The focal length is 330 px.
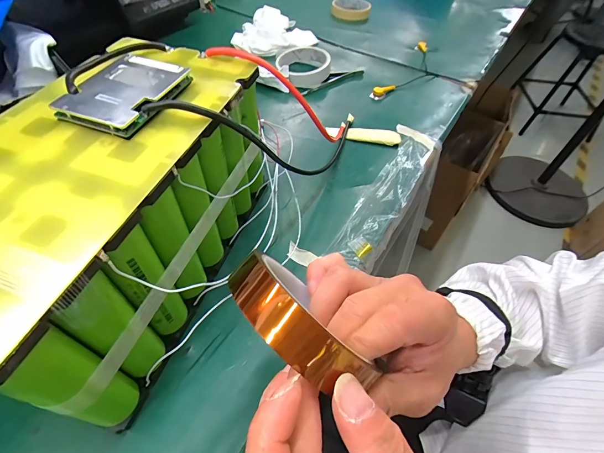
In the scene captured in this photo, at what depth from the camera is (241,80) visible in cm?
27.0

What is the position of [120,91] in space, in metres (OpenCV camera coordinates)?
(-0.128, -0.095, 0.231)

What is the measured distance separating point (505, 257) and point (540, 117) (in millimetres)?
862

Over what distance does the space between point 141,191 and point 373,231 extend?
9.21 inches

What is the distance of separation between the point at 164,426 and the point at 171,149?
0.20 m

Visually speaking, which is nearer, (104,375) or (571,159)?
(104,375)

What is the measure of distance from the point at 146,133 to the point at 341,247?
0.20 metres

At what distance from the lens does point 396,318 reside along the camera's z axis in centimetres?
16.0

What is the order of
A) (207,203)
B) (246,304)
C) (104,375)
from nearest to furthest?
1. (246,304)
2. (104,375)
3. (207,203)

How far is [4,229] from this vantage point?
0.17 meters

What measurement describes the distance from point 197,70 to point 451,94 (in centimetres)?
42.8

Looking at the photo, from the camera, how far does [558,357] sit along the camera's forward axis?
1.010ft

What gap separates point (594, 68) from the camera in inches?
74.41

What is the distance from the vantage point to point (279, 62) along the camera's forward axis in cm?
54.2

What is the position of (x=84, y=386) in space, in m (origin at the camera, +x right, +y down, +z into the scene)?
(-0.124, 0.092, 0.189)

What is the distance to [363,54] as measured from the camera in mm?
595

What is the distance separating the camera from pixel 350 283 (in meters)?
0.19

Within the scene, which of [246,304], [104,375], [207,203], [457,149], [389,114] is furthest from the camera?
[457,149]

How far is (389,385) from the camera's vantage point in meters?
0.18

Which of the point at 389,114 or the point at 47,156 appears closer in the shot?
the point at 47,156

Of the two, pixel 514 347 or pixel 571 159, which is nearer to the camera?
pixel 514 347

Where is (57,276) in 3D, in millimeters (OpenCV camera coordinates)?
(-114, 23, 154)

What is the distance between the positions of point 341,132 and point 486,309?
285 mm
